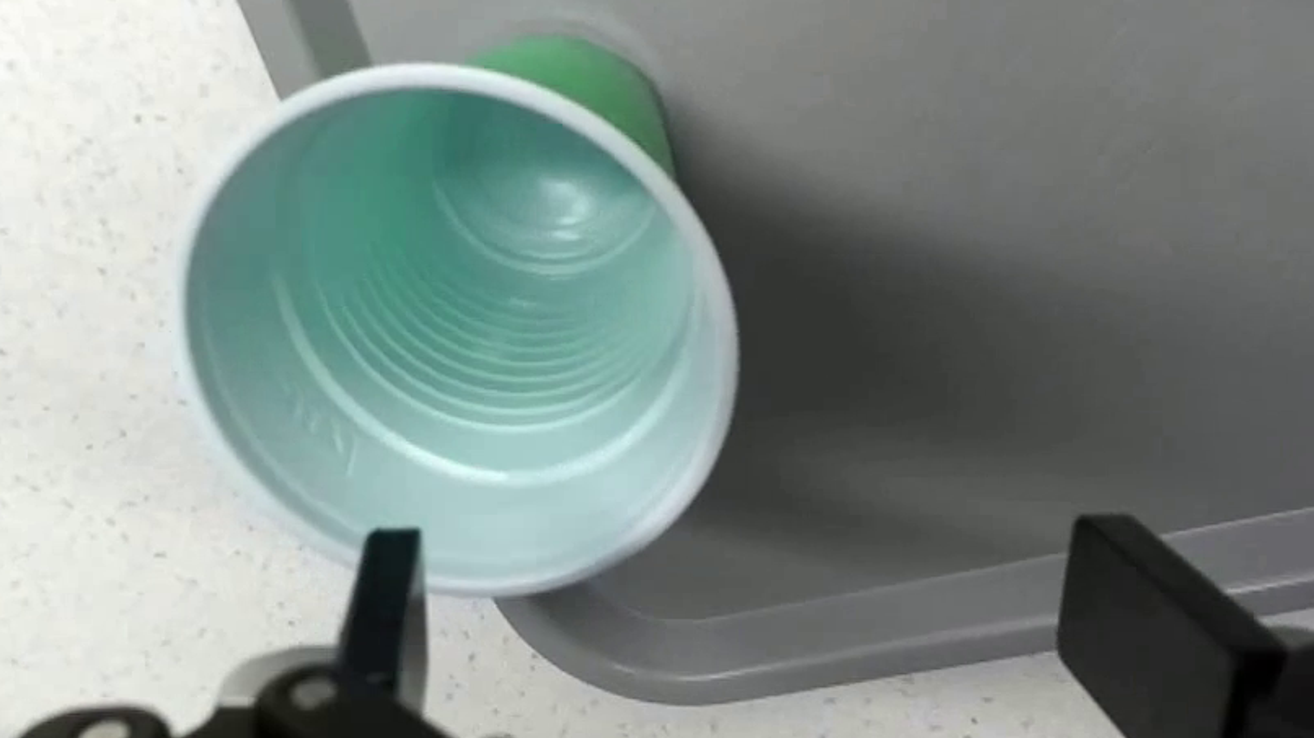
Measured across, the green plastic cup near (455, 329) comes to 9.0 cm.
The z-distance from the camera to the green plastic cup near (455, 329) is 26.5 cm.
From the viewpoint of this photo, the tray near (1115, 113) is 26.9 cm away.
